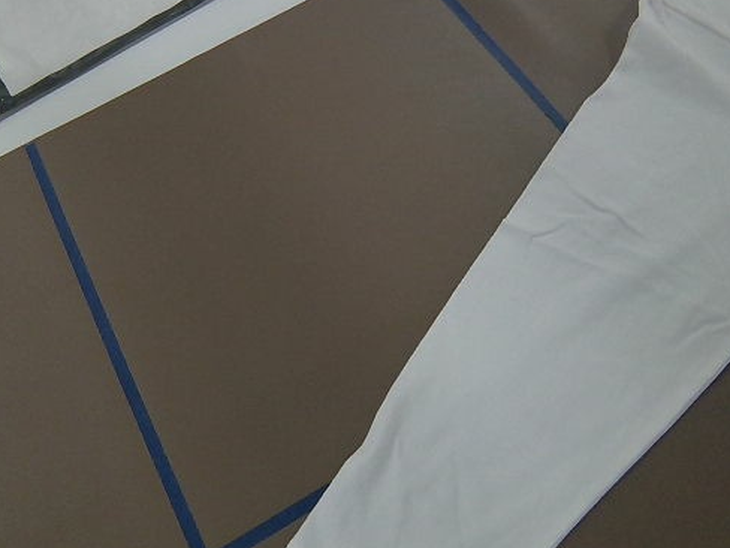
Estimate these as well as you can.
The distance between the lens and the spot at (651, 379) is forty-nine centimetres.
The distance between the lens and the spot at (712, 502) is forty-six centimetres.
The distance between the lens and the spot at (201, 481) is forty-nine centimetres.
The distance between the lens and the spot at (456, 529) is forty-six centimetres.
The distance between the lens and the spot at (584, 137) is fifty-seven centimetres.
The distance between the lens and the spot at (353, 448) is forty-nine centimetres.
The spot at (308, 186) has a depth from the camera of fifty-seven centimetres.
